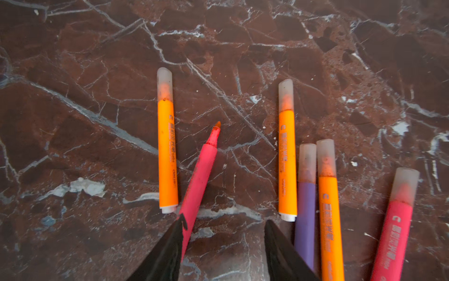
**Question:** Measuring horizontal pixel position from the image's left edge, is the translucent pale cap at (325, 144) nearer to that edge than the translucent pen cap at (164, 73)?
**Answer:** no

**Question:** If the translucent pen cap at (164, 73) were spun around to face directly away from the translucent pale cap at (325, 144), which side of the picture would it be facing, right or left?
**Answer:** left

